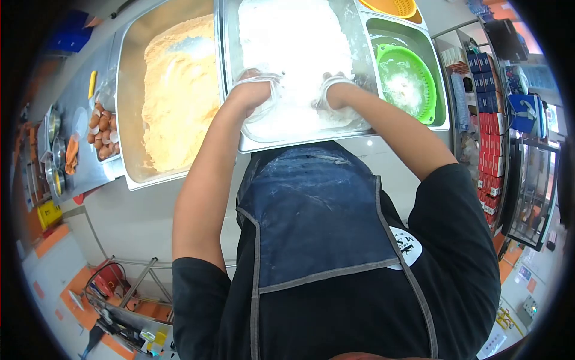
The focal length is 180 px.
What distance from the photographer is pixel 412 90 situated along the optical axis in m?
0.387

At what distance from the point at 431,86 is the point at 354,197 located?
1.424 feet

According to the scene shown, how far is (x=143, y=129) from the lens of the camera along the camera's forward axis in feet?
1.292

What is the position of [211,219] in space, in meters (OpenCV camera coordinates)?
(-0.126, 0.056, 0.263)

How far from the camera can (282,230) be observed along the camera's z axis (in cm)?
26.1

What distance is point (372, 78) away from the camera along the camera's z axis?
13.27 inches

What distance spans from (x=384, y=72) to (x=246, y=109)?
0.371 meters

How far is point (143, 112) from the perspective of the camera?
38.7cm

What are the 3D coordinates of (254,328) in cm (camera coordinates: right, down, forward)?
(-4.0, 15.4, 14.7)

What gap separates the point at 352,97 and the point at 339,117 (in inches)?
5.79

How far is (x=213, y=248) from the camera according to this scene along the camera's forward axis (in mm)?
255

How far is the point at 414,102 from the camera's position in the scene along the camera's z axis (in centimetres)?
39.8

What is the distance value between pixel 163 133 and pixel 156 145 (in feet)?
0.140

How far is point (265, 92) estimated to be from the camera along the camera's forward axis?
0.277 metres

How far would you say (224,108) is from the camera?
0.261 m

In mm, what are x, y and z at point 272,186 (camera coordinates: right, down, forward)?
(-36, 7, 340)

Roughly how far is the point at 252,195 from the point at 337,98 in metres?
0.269
